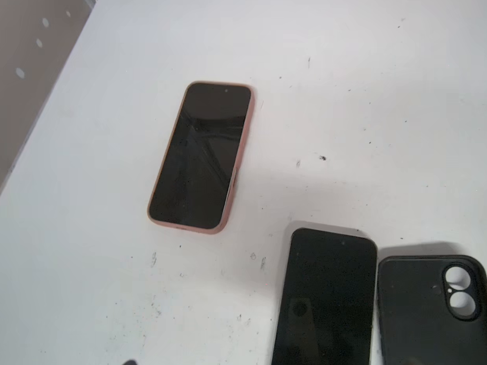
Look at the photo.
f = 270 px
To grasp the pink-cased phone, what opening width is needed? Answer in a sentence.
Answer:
Side to side, the width of the pink-cased phone is about 7.6 centimetres.
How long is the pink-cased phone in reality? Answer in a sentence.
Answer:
Judging from the image, the pink-cased phone is about 14.8 centimetres long.
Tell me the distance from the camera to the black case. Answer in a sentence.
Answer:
The camera sees the black case at a depth of 19.5 centimetres.
